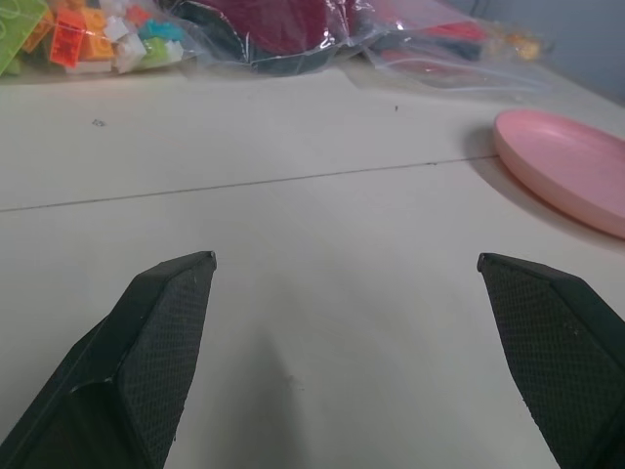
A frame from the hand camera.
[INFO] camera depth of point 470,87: 17.5 inches
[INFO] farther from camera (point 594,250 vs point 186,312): point 594,250
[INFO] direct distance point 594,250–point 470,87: 10.3 inches
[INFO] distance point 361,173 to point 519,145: 7.2 inches
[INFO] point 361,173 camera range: 10.5 inches
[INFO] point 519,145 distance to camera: 13.9 inches
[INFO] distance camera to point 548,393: 2.9 inches
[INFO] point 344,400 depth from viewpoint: 5.5 inches
